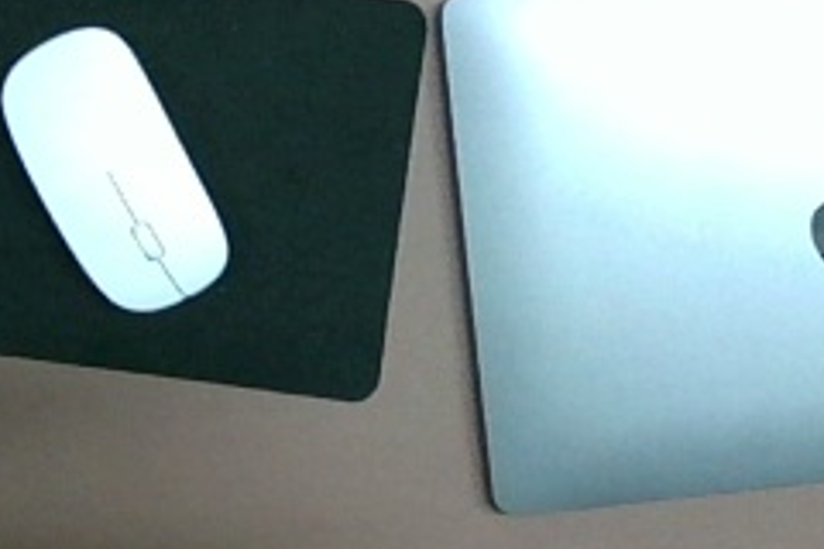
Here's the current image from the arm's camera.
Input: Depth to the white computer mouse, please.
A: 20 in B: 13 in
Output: A: 20 in
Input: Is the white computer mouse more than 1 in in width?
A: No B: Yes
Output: B: Yes
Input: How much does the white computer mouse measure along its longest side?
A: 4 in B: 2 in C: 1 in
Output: A: 4 in
